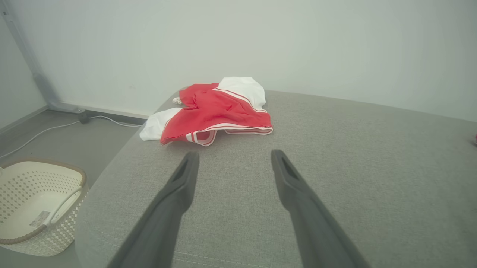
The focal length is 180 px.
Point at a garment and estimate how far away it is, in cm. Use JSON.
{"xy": [216, 111], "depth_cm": 32.6}
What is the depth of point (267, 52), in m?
0.675
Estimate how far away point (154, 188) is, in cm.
26.6
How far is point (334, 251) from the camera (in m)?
0.054
